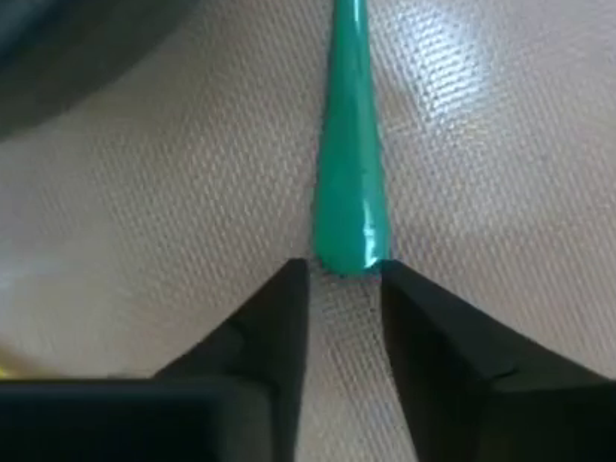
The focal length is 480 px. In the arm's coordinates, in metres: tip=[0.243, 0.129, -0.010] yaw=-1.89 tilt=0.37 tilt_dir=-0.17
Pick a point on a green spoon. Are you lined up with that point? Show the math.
Green spoon: pixel (349, 239)
Spot straight below the gripper: (346, 277)
Error right in the picture ≈ 0.000 m
Error up in the picture ≈ 0.009 m
Picture right, in the arm's axes = (cos(yaw), sin(yaw)) = (cos(-1.89), sin(-1.89)) = (-0.314, -0.949)
Picture up, in the arm's axes = (-sin(yaw), cos(yaw)) = (0.949, -0.314)
Move = error right × picture right + error up × picture up = 0.000 × (-0.314, -0.949) + 0.009 × (0.949, -0.314) = (0.009, -0.003) m
Target = tip + move = (0.243, 0.129) + (0.009, -0.003) = (0.252, 0.126) m
Distance to move = √(0.009² + (-0.003)²) = 0.009 m
Lined up (within 0.02 m)? 0.009 < 0.02, so yes
